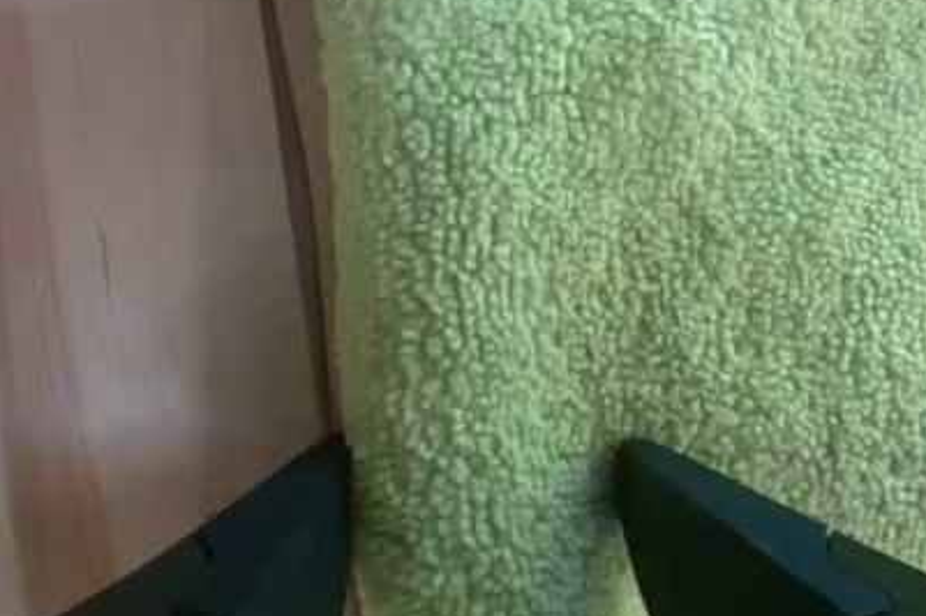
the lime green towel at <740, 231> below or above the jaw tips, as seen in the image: Above
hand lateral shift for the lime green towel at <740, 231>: Right: 3.5 centimetres
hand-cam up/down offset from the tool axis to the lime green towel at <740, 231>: Up: 3.2 centimetres
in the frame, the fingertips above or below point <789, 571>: Above
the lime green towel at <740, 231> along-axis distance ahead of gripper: 1.5 centimetres
